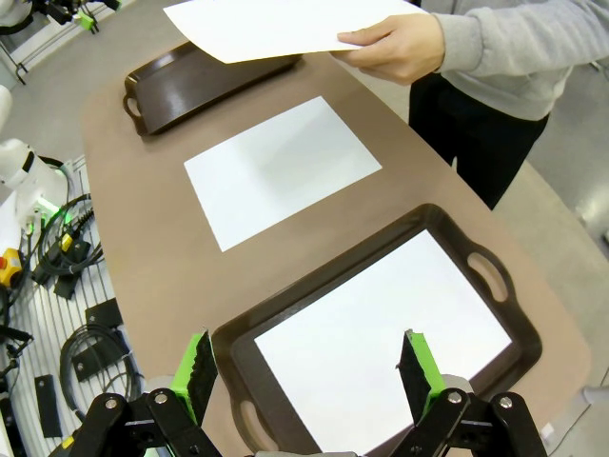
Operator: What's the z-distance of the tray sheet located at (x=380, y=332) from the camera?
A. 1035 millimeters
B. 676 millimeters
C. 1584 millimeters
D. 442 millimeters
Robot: D
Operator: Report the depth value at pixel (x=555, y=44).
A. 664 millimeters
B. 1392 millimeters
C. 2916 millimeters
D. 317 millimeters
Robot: D
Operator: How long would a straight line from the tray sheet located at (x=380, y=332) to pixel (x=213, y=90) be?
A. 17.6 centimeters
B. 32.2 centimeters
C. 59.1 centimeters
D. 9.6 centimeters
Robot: C
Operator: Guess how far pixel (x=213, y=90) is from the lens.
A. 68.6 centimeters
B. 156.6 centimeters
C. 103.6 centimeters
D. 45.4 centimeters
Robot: A
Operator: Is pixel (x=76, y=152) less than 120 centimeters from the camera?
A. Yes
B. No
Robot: B
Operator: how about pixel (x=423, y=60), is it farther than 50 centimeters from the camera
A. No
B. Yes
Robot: A
